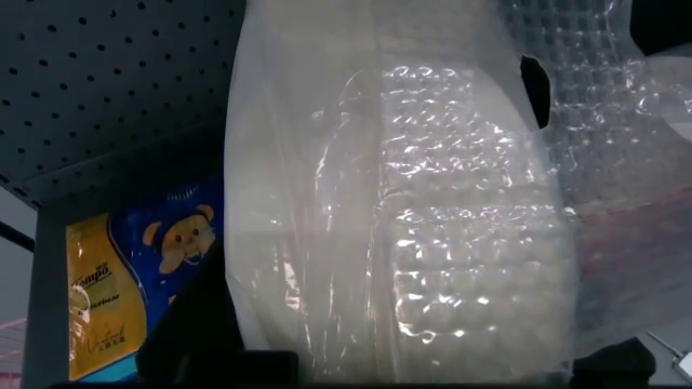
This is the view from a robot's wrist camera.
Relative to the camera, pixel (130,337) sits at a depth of 26.9 cm.
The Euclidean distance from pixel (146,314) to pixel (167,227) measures 8.1 cm.
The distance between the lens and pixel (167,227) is 32.7 cm.
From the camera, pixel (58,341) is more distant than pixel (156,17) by 4.7 cm.
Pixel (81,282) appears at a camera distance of 30.1 cm.
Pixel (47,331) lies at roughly 32.9 cm from the camera.
